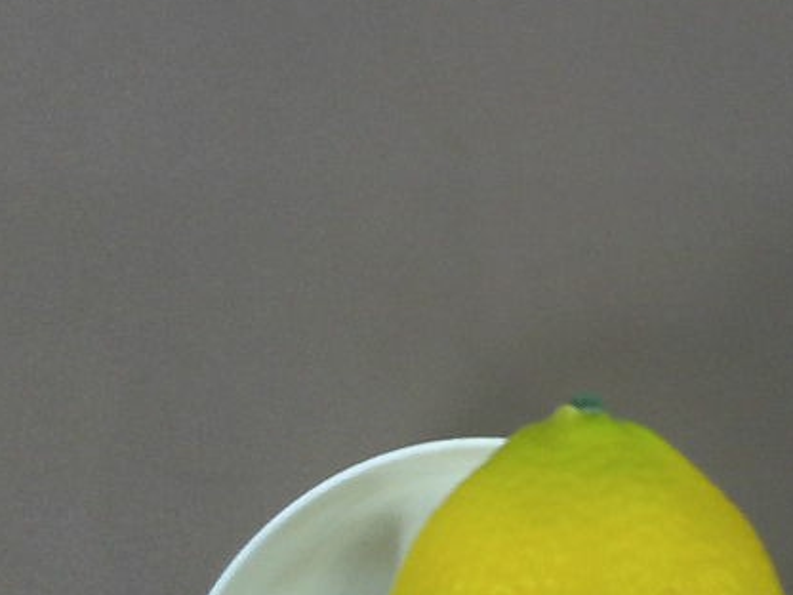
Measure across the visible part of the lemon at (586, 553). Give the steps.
Physical span ≈ 5.9 cm
Edge pixels: (408, 553), (767, 553)
Span in pixels = 767 − 408 = 359 px
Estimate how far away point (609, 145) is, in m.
0.215
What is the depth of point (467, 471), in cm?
16.9
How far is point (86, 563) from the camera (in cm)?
21.1
